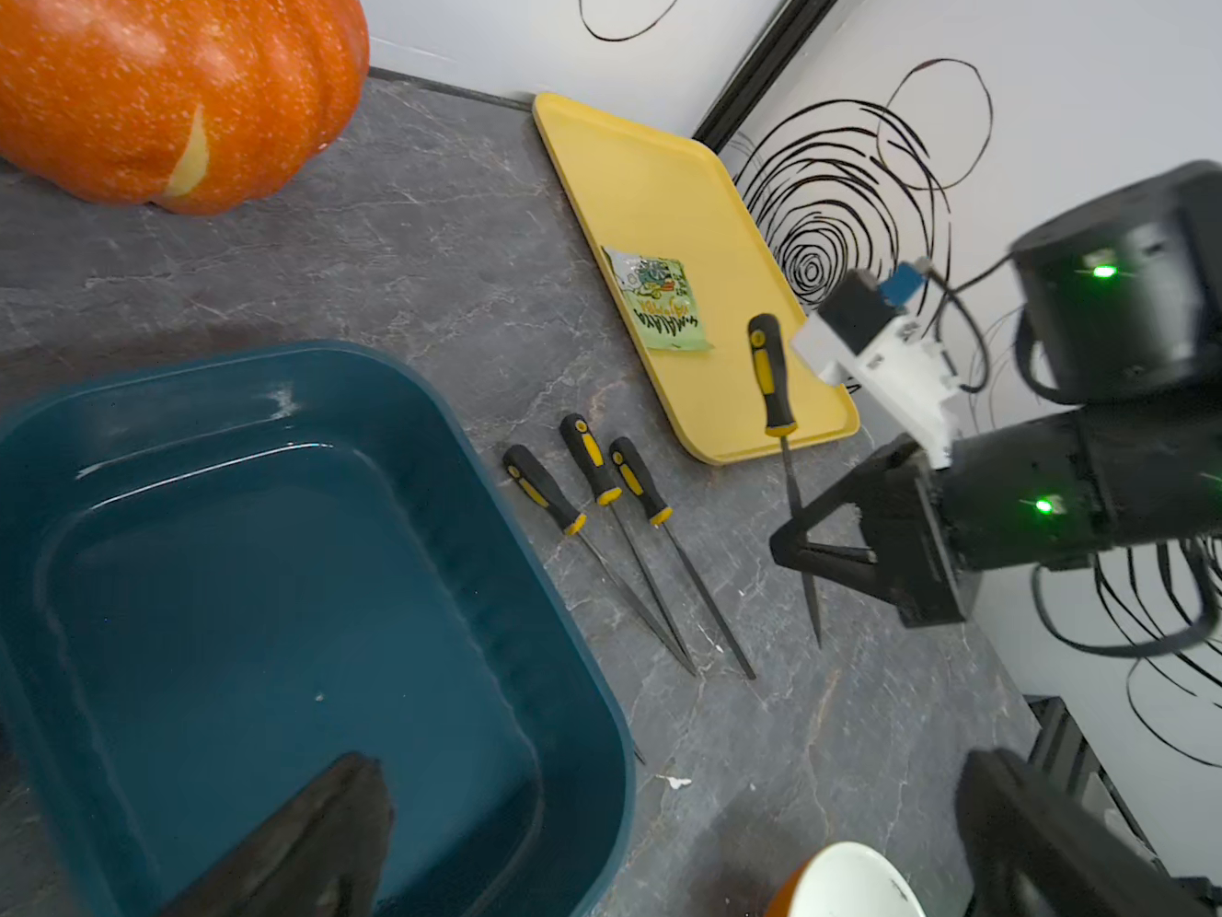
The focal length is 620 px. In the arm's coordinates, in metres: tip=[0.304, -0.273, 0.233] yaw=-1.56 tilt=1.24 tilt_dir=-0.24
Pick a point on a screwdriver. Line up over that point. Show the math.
Screwdriver: pixel (626, 453)
Going straight down, the gripper lands at: (324, 891)
Gap right in the image ≈ 0.113 m
Gap up in the image ≈ 0.235 m
Image right, in the arm's axes = (cos(yaw), sin(yaw)) = (cos(-1.56), sin(-1.56)) = (0.011, -1.000)
Image up, in the arm's axes = (-sin(yaw), cos(yaw)) = (1.000, 0.011)
Move = gap right · image right + gap up · image up = 0.113 · (0.011, -1.000) + 0.235 · (1.000, 0.011) = (0.236, -0.110) m
Goal = tip + move = (0.304, -0.273) + (0.236, -0.110) = (0.540, -0.383) m
Length of the move = √(0.236² + (-0.110)²) = 0.260 m
Lined up to begin with (within 0.02 m)? 0.260 ≥ 0.02, so no
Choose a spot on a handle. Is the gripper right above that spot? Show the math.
Handle: pixel (527, 472)
Going straight down, the gripper lands at: (324, 891)
Gap right in the image ≈ 0.046 m
Gap up in the image ≈ 0.193 m
Image right, in the arm's axes = (cos(yaw), sin(yaw)) = (cos(-1.56), sin(-1.56)) = (0.011, -1.000)
Image up, in the arm's axes = (-sin(yaw), cos(yaw)) = (1.000, 0.011)
Move = gap right · image right + gap up · image up = 0.046 · (0.011, -1.000) + 0.193 · (1.000, 0.011) = (0.194, -0.044) m
Goal = tip + move = (0.304, -0.273) + (0.194, -0.044) = (0.498, -0.317) m
Length of the move = √(0.194² + (-0.044)²) = 0.199 m
Lined up (within 0.02 m)? 0.199 ≥ 0.02, so no
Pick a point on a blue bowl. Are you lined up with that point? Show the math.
Blue bowl: pixel (245, 572)
Going straight down, the gripper lands at: (324, 891)
Gap right in the image ≈ -0.068 m
Gap up in the image ≈ 0.104 m
Image right, in the arm's axes = (cos(yaw), sin(yaw)) = (cos(-1.56), sin(-1.56)) = (0.011, -1.000)
Image up, in the arm's axes = (-sin(yaw), cos(yaw)) = (1.000, 0.011)
Move = gap right · image right + gap up · image up = -0.068 · (0.011, -1.000) + 0.104 · (1.000, 0.011) = (0.103, 0.069) m
Goal = tip + move = (0.304, -0.273) + (0.103, 0.069) = (0.407, -0.204) m
Length of the move = √(0.103² + 0.069²) = 0.124 m
Lined up (within 0.02 m)? 0.124 ≥ 0.02, so no
